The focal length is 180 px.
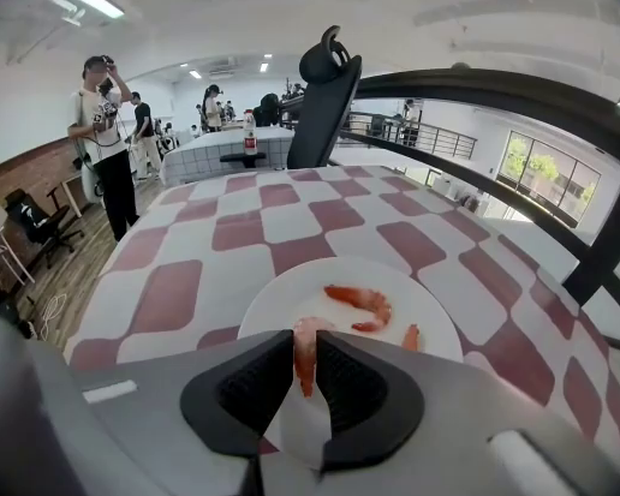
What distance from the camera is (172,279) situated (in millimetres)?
157

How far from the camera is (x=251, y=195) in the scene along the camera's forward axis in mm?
306

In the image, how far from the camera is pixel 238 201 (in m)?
0.287

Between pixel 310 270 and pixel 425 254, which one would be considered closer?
pixel 310 270

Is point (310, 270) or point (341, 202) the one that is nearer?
point (310, 270)

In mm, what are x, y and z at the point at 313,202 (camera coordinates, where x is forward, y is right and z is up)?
(285, 5, 73)

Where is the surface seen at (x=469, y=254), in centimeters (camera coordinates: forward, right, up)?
(19.0, 20.2, -0.9)

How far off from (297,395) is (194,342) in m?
0.082

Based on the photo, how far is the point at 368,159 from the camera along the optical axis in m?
4.215

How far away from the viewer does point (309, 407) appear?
86 mm

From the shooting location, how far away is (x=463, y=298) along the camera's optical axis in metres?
0.142

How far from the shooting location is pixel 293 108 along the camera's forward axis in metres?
1.505

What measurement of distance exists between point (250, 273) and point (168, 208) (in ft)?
0.798

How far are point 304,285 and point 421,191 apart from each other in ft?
1.130

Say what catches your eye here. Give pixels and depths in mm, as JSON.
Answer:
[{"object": "plate", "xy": [280, 305], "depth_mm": 133}, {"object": "shrimp", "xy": [303, 370], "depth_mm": 100}]

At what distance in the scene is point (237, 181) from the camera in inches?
14.20

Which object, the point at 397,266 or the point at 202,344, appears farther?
the point at 397,266

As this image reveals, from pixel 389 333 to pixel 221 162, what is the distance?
1.074 meters
